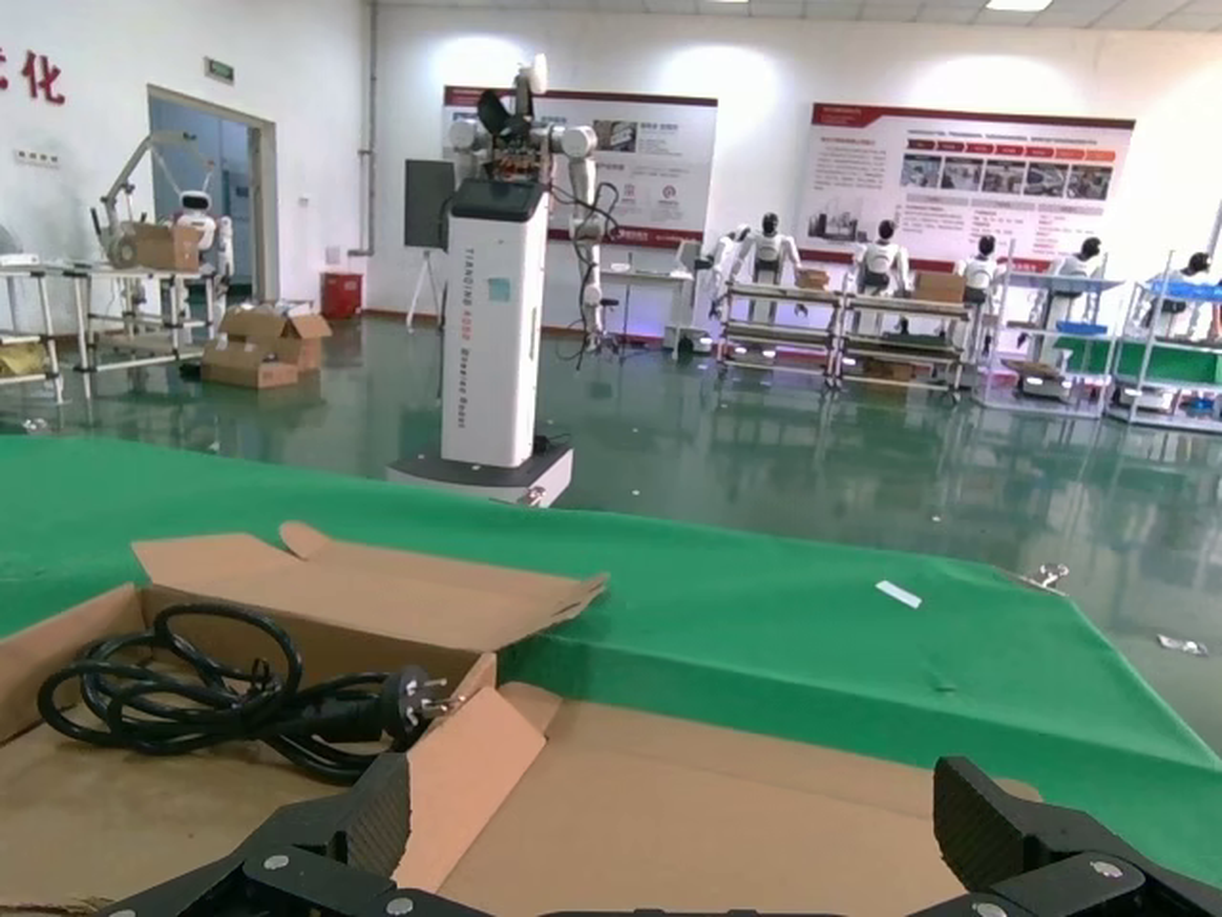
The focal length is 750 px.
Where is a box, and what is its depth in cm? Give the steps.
Pixel: (936, 287)
Opposite edges: (914, 284), (965, 290)
Size in the image = √((965 - 914)² + (290 - 284)²) = 51 px
Actual size ≈ 38.0 cm
Depth = focal length · actual size / size in the image = 750 · 38.0 / 51 = 558.8 cm
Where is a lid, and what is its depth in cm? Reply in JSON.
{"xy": [430, 600], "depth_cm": 56.9}
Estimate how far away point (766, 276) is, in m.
6.04
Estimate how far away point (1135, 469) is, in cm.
436.9
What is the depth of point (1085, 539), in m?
3.21
